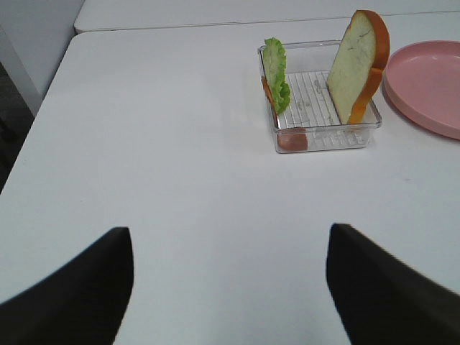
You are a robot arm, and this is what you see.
If the gripper's shell got scuffed by the lettuce leaf, which side, right or left in the camera's view, would the scuff most likely be on?
=> right
Judging by the camera image, is 'the gripper is not to the left of the lettuce leaf' false or true?
=> false
